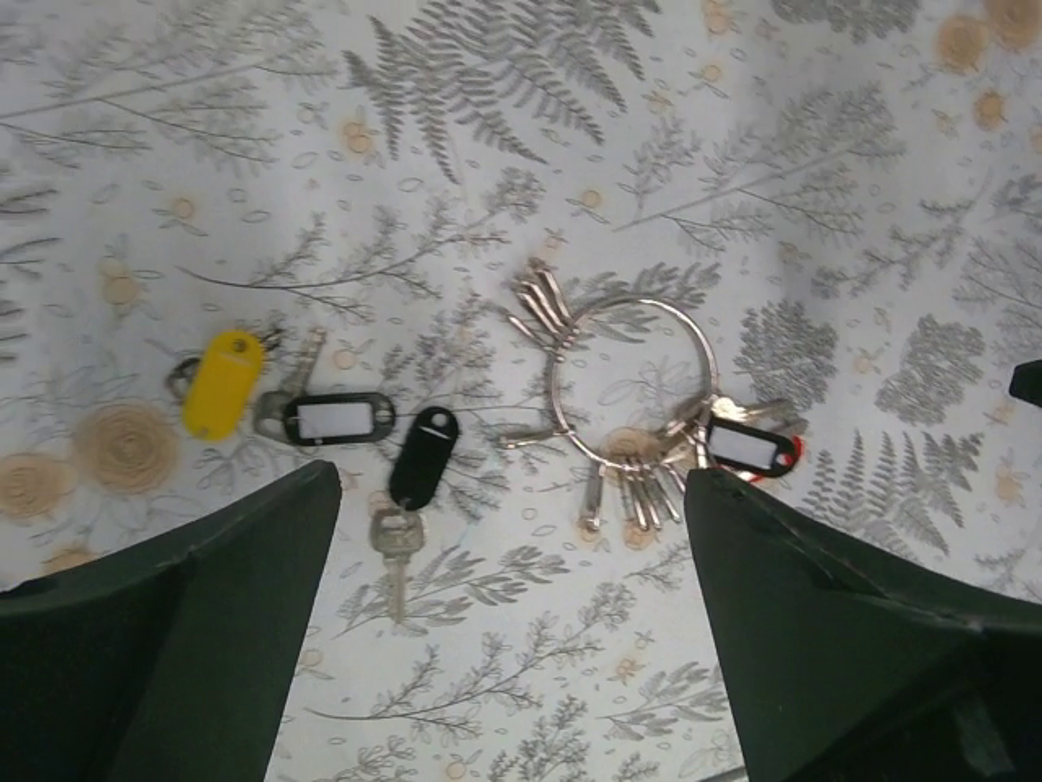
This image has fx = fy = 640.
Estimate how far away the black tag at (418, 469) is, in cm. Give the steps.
Actual size: about 4.8 cm
Edges: (402, 508), (444, 409)
Size in the image = sqrt((444 - 402)^2 + (508 - 409)^2) = 108 px
Distance = focal length * actual size / size in the image = 640 * 4.8 / 108 = 28.4 cm
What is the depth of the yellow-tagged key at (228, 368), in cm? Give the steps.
Actual size: about 4.8 cm
Edges: (200, 437), (245, 330)
Size in the image = sqrt((245 - 200)^2 + (437 - 330)^2) = 116 px
Distance = focal length * actual size / size in the image = 640 * 4.8 / 116 = 26.5 cm
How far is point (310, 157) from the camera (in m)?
0.270
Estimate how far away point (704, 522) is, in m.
0.139
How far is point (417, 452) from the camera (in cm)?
28.5
